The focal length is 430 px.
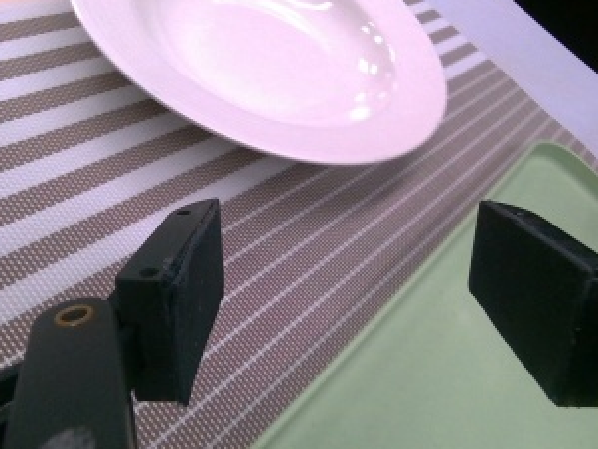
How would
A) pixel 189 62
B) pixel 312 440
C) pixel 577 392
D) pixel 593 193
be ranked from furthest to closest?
pixel 593 193 → pixel 189 62 → pixel 312 440 → pixel 577 392

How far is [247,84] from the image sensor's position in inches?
9.31

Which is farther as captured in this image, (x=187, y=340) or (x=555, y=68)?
(x=555, y=68)

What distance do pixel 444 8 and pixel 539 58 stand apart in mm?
108

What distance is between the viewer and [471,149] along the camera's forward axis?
298 mm

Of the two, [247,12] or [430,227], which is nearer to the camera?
[430,227]

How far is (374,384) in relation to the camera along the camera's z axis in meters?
0.18

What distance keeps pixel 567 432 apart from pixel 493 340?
0.05 m

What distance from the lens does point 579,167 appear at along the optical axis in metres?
0.32

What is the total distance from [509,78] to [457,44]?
0.178ft

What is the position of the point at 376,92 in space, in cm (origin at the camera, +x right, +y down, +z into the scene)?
(4.7, -8.0, 25.9)

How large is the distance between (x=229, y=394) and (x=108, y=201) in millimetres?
93

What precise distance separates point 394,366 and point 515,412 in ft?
0.21

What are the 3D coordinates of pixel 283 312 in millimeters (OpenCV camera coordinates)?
(-7, 38, 184)

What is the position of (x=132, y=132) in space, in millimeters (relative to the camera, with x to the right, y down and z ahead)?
(-78, -43, 203)

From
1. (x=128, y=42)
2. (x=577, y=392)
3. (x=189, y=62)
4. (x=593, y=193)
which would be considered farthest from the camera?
(x=593, y=193)

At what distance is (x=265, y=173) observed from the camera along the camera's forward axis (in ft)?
0.72

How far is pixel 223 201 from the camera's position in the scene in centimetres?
20.2

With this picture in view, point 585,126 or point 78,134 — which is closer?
point 78,134

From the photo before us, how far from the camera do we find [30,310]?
0.15 meters

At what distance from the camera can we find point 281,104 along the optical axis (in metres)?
0.24

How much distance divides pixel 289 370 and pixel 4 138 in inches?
5.95

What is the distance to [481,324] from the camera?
0.21 metres
